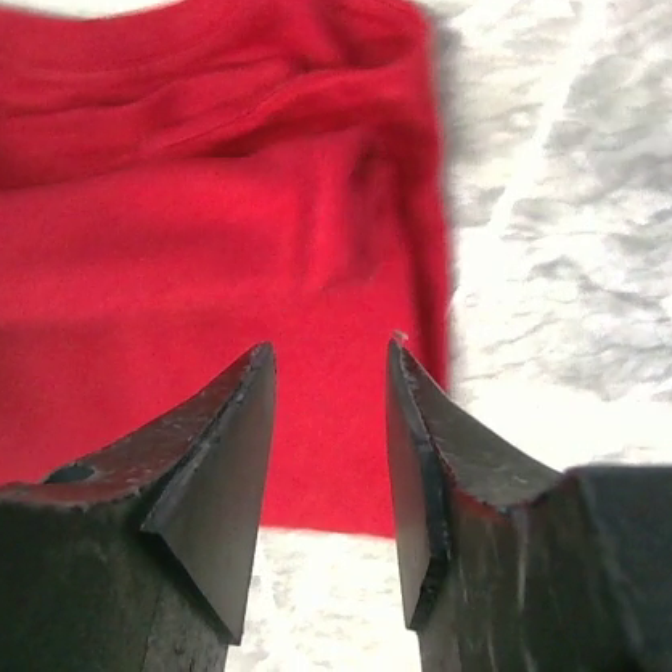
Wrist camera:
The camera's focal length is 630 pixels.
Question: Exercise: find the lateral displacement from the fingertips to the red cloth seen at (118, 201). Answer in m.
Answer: Left by 0.076 meters.

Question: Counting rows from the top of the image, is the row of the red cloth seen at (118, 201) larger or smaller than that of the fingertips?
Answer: Smaller.

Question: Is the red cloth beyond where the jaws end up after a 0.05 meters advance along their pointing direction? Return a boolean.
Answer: True

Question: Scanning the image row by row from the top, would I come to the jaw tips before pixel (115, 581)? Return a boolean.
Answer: True.

